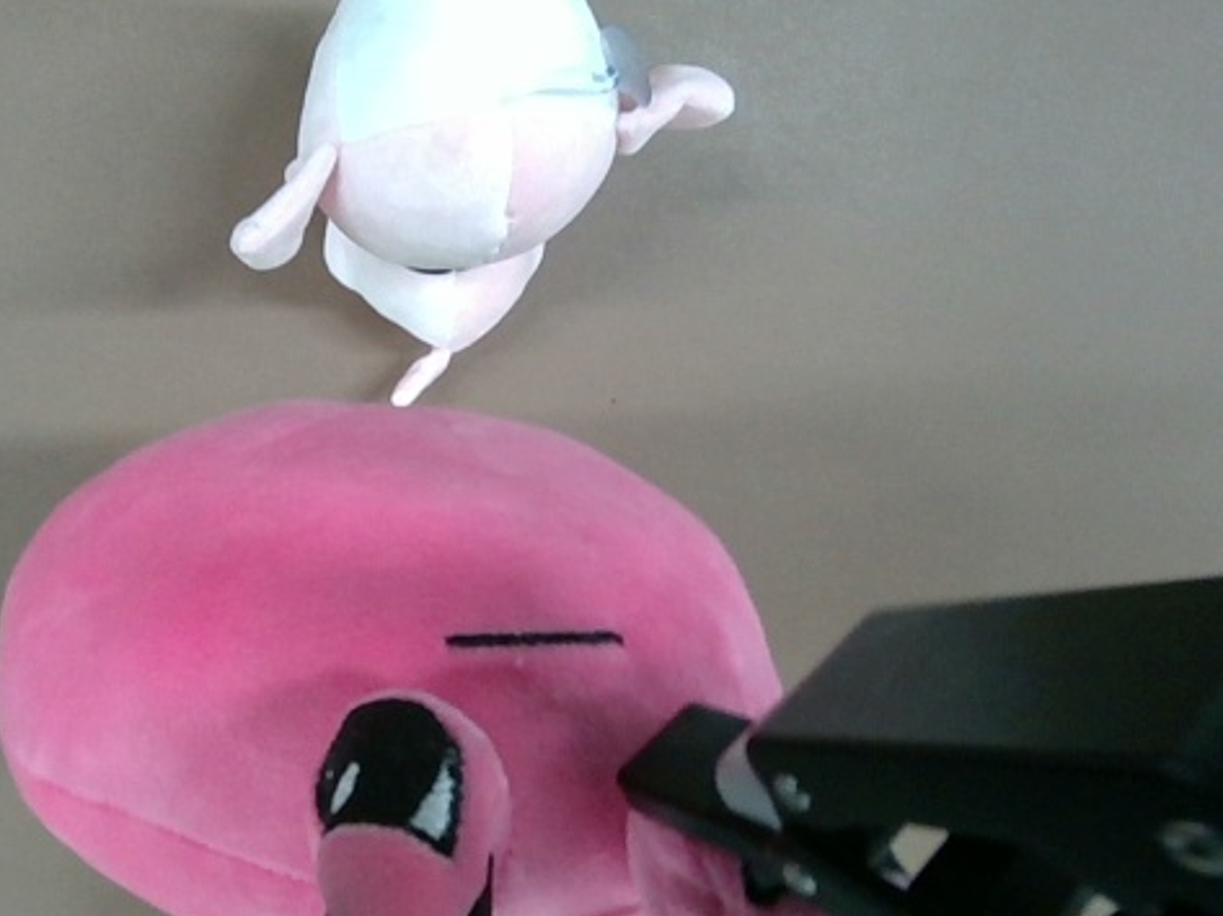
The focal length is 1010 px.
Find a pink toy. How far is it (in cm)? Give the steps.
Position in the image: (342, 658)
Edges: (156, 902), (761, 639)
Size in the image = sqrt((761 - 156)**2 + (902 - 639)**2) = 660 px
Real size ~ 13.6 cm
Depth = focal length * real size / size in the image = 1010 * 13.6 / 660 = 20.8 cm
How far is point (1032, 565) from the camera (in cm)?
56.9
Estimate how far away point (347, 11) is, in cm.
29.1
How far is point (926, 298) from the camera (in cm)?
50.4
